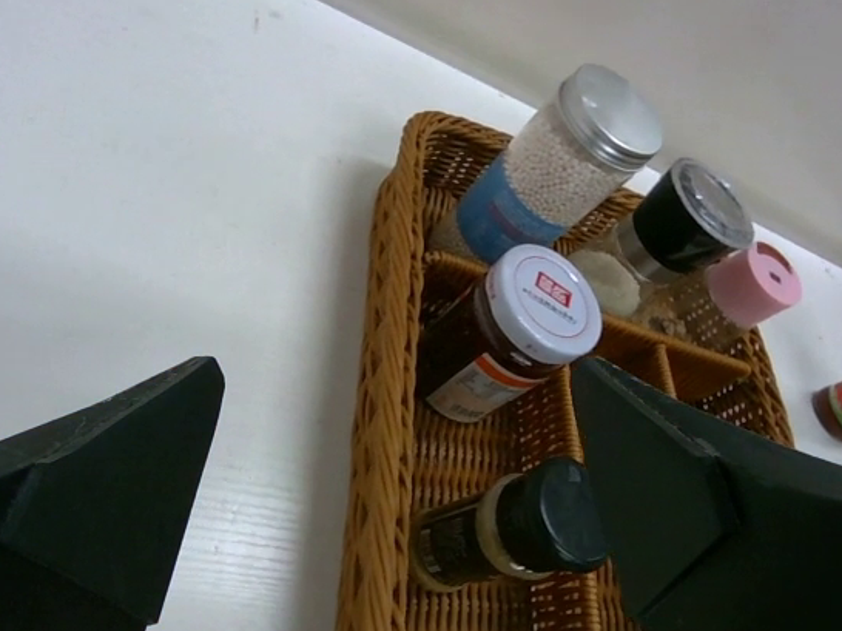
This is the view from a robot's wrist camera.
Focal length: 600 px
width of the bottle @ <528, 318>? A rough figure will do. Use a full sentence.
The bottle @ <528, 318> is approximately 2 inches in width.
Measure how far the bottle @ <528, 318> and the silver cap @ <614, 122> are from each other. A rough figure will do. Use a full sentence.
A straight line from the bottle @ <528, 318> to the silver cap @ <614, 122> would be 4 inches long.
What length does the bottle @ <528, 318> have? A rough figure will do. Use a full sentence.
A ruler laid along the bottle @ <528, 318> would read about 4 inches.
